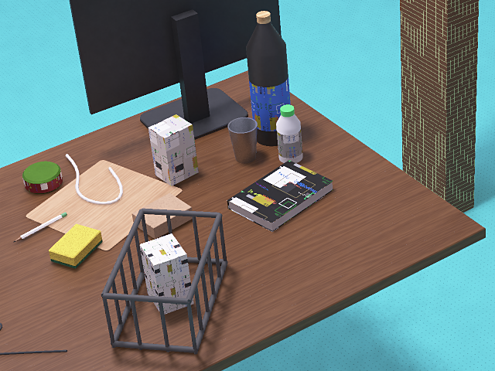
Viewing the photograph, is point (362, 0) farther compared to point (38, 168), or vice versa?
point (362, 0)

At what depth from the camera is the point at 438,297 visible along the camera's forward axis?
3.58m

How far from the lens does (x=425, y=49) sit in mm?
3617

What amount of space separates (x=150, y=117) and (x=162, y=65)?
0.17 meters

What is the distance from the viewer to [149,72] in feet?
9.30

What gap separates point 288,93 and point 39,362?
85.5 cm

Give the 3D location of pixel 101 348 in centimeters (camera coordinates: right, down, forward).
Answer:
(-27.0, 30.3, 233.0)

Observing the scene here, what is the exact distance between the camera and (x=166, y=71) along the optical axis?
9.376 feet

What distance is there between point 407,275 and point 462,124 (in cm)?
133.2

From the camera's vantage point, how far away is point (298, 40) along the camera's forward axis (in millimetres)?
4897

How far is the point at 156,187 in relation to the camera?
107.89 inches

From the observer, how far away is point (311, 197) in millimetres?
2637

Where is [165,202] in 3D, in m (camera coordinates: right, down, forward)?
(-0.173, 0.035, 2.640)

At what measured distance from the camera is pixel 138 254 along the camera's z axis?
8.073 ft

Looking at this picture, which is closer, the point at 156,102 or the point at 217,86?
the point at 217,86

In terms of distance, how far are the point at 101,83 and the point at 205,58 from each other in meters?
0.26

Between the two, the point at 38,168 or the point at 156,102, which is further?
the point at 156,102

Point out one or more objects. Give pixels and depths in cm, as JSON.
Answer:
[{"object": "sponge", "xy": [75, 246], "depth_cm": 254.1}, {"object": "pencil", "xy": [42, 226], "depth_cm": 264.5}]
